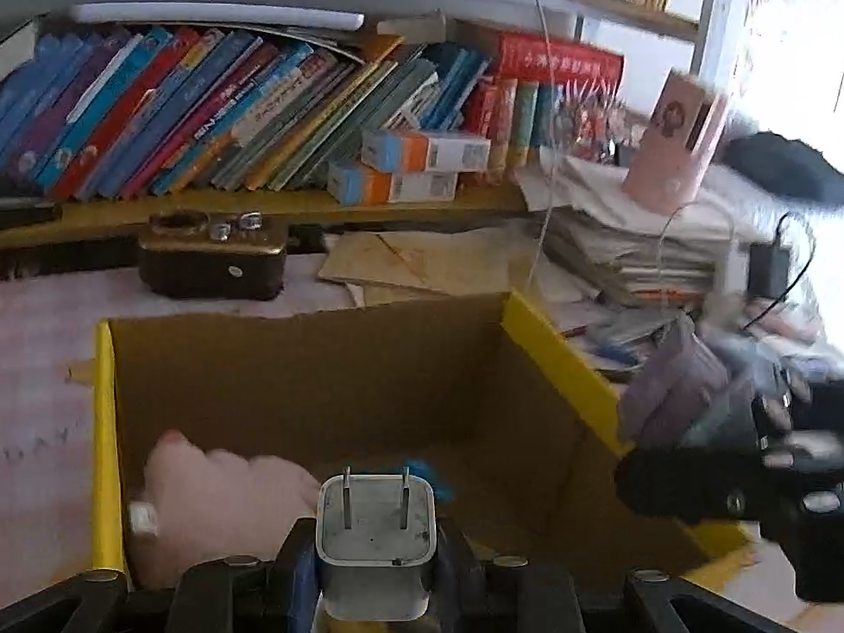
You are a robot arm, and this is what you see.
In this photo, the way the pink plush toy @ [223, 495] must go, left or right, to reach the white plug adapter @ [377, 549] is right.
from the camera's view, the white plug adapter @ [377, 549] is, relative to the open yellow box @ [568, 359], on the left.
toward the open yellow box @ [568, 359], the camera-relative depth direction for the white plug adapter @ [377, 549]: farther
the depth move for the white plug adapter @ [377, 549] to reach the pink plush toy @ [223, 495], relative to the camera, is farther
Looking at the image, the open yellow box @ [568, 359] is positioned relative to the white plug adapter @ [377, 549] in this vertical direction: up.
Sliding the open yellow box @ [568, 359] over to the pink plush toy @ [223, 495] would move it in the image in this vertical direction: down.
